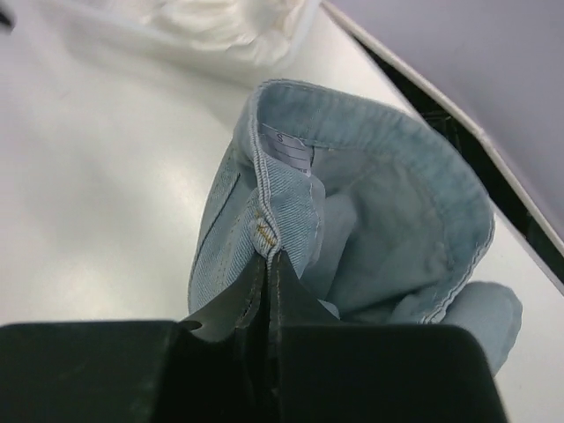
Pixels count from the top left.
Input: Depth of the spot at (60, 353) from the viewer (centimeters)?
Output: 3.2 cm.
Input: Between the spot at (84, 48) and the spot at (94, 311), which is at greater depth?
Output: The spot at (84, 48).
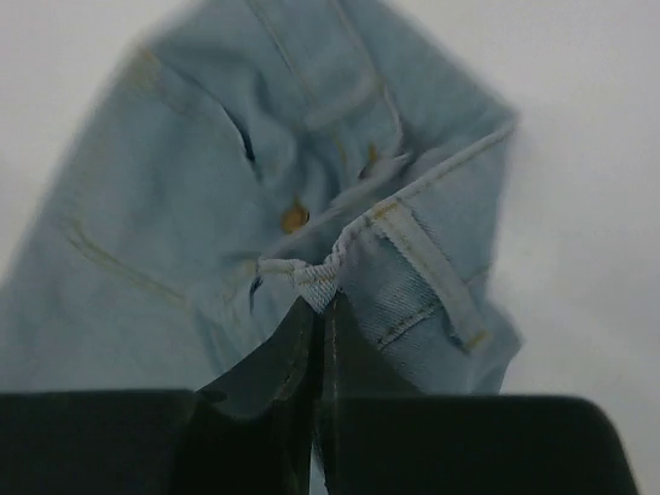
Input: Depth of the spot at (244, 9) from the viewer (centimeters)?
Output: 31.4 cm.
